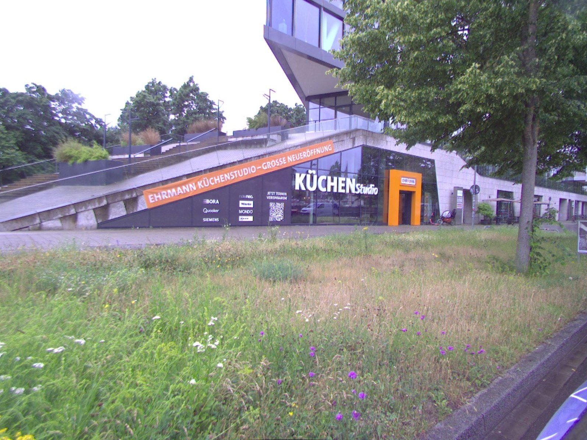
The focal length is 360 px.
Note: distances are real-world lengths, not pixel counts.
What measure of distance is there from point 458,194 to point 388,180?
32.2 ft

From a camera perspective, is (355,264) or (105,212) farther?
(105,212)

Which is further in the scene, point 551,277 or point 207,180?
point 207,180

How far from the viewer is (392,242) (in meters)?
11.6

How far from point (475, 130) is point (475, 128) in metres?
0.09

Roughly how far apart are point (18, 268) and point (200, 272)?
2544 mm

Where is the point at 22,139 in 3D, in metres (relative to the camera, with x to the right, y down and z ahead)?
(-25.75, -7.30, 34.18)

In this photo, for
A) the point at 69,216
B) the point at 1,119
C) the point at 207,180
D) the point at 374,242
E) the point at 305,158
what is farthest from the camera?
the point at 1,119

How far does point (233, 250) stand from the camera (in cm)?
880

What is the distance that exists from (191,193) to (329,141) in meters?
9.58

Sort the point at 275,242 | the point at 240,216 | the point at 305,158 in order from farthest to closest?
1. the point at 305,158
2. the point at 240,216
3. the point at 275,242

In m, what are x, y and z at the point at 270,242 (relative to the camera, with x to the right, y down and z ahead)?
(-0.64, 0.61, 9.98)

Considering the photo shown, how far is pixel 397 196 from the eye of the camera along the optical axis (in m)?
27.0

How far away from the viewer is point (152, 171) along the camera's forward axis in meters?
19.3

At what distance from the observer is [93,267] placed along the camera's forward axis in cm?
572

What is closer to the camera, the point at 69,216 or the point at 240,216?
the point at 69,216

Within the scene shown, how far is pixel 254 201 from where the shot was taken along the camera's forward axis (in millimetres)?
19554

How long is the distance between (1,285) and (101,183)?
1409 cm

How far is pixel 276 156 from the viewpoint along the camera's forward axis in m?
20.3

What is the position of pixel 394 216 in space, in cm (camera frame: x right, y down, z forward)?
(746, -23, 2687)

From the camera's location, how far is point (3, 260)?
5434 mm

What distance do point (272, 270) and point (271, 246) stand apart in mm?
2624

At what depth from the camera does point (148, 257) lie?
20.9ft
